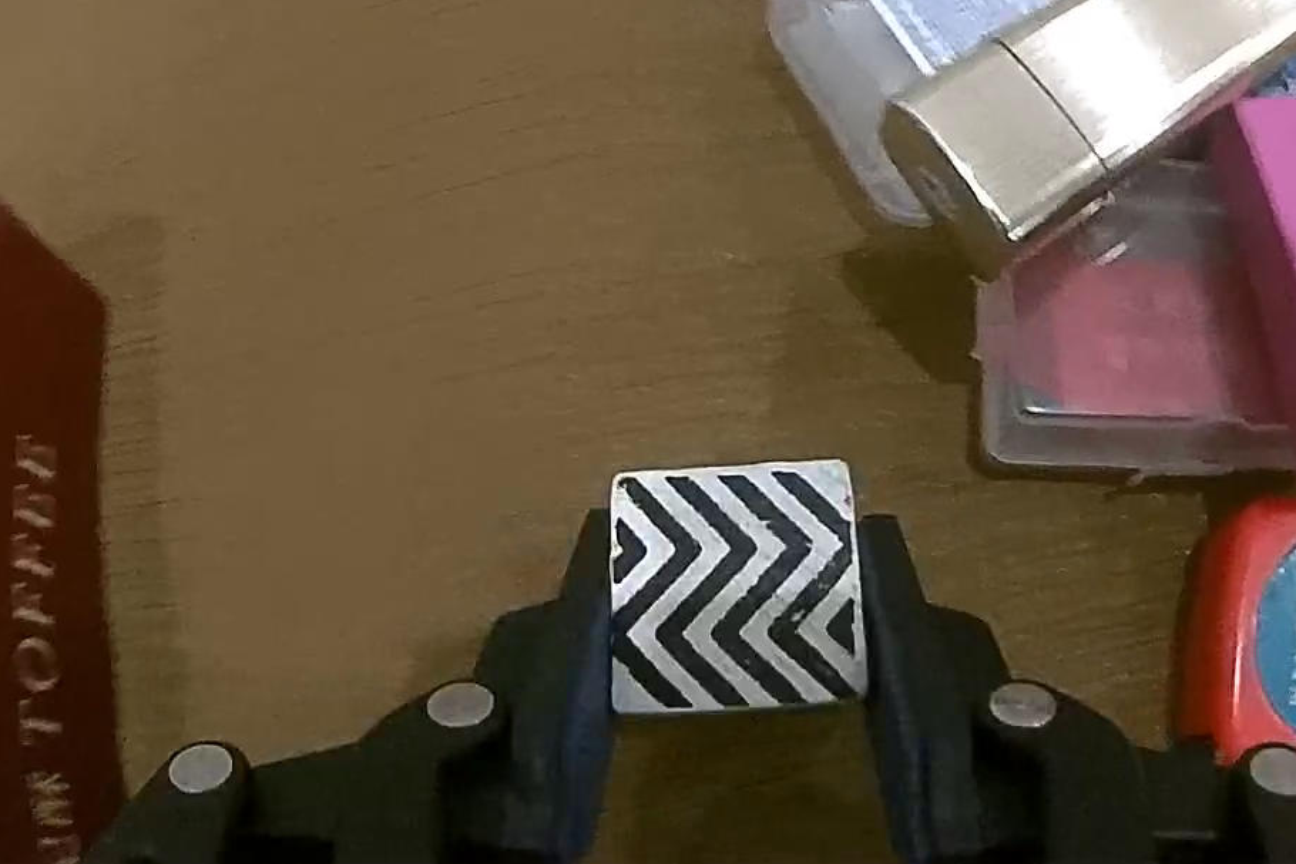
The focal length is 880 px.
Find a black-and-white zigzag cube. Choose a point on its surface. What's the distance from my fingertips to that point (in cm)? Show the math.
Where the fingertips would meet: pixel (743, 547), depth ≈ 13.1 cm
Black-and-white zigzag cube: pixel (737, 585), depth ≈ 10.0 cm
Forward = object depth − fingertip depth = 10.0 − 13.1 = -3.1 cm
Right of the fingertips ≈ -0.1 cm
Down from the fingertips ≈ -0.3 cm
Distance = √(forward² + right² + down²) = √((-3.1)² + (-0.1)² + (-0.3)²) = 3.1 cm
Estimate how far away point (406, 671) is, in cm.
13.0
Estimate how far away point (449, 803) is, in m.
0.066
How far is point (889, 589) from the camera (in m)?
0.097
